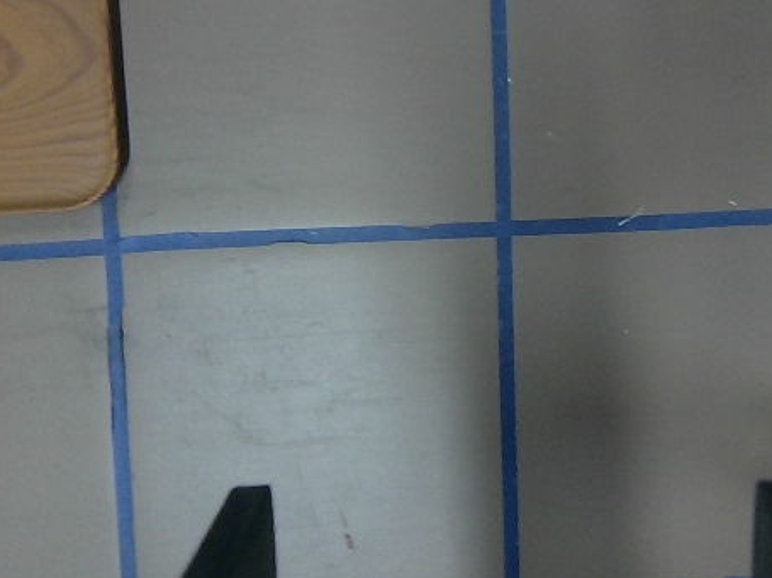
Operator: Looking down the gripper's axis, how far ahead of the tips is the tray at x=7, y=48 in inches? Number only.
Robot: 12.9
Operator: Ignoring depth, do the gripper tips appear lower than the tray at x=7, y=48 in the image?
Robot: yes
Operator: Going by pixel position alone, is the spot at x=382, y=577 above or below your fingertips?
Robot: below
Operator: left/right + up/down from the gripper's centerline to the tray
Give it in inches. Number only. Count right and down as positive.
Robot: (-10.9, -5.0)
